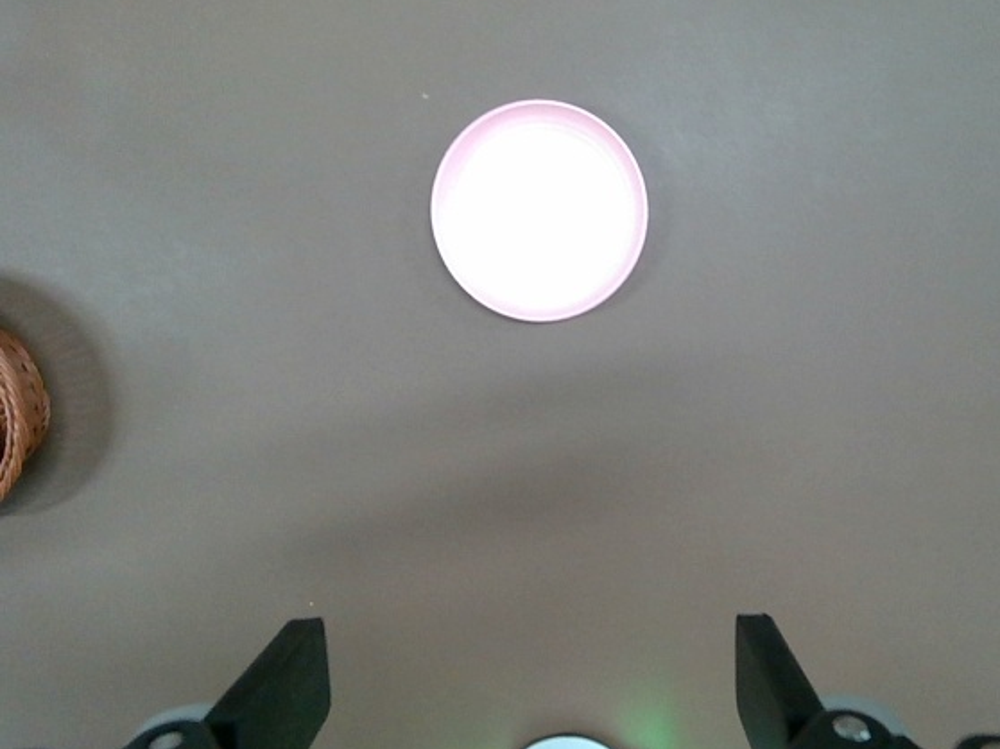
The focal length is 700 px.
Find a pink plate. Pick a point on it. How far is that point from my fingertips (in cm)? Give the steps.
Where the fingertips would meet: pixel (532, 628), depth ~ 16.4 cm
Pink plate: pixel (540, 206), depth ~ 64.3 cm
Ahead = object depth - fingertip depth = 64.3 - 16.4 = 47.9 cm
Right of the fingertips ~ -2.4 cm
Down from the fingertips ~ -21.6 cm
Total distance = sqrt(ahead**2 + right**2 + down**2) = sqrt(47.9**2 + (-2.4)**2 + (-21.6)**2) = 52.6 cm
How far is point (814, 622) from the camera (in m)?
0.73
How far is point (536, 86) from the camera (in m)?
0.64
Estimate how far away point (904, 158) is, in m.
0.64
